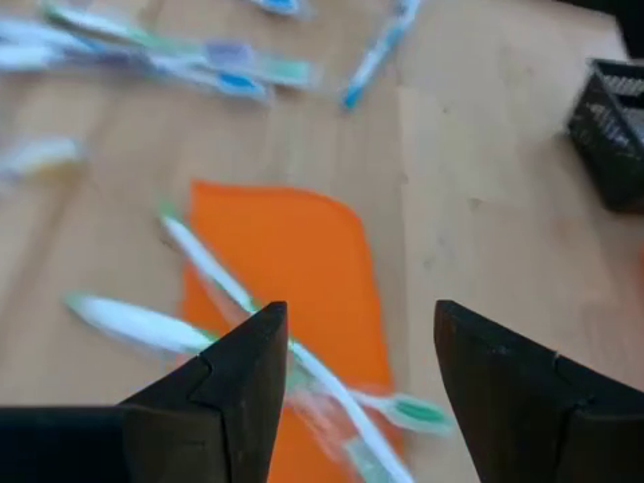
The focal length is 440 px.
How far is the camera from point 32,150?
9.31 inches

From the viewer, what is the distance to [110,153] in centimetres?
24.7

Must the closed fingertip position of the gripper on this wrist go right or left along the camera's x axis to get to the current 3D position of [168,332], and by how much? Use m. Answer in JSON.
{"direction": "left", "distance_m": 0.079}

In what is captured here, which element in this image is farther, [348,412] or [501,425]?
[348,412]

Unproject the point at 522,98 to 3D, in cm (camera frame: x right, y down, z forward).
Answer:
(16.8, -12.0, 36.3)

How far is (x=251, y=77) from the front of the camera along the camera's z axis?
289 mm

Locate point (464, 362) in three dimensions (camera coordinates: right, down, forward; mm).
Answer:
(29, 25, 87)

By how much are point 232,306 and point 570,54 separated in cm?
41.0

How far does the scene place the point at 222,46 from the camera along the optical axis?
10.86 inches

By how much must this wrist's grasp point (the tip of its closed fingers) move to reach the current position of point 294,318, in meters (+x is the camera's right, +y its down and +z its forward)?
(-0.023, 0.019, 0.107)

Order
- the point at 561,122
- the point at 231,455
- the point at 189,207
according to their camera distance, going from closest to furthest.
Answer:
the point at 231,455 → the point at 189,207 → the point at 561,122

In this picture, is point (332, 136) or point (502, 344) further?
point (332, 136)

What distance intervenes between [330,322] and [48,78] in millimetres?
231

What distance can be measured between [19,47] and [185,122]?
0.366 ft

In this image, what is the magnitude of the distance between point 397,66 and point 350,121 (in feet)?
0.28

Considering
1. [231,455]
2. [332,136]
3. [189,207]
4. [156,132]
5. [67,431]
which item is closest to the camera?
[67,431]

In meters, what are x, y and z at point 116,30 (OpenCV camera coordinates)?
(-0.141, -0.144, 0.292)

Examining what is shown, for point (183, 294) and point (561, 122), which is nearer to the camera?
point (183, 294)

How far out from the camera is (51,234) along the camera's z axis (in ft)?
0.70

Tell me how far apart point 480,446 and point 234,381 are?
0.05 meters

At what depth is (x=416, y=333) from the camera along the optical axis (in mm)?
228

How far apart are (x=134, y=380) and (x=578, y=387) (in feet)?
0.58

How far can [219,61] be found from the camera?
280 millimetres

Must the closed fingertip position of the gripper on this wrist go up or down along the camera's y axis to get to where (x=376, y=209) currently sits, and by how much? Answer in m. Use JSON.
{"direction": "up", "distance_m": 0.038}

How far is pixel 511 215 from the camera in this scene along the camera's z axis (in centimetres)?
28.9

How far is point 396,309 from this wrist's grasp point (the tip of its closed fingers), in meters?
0.13

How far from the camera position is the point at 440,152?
0.31 meters
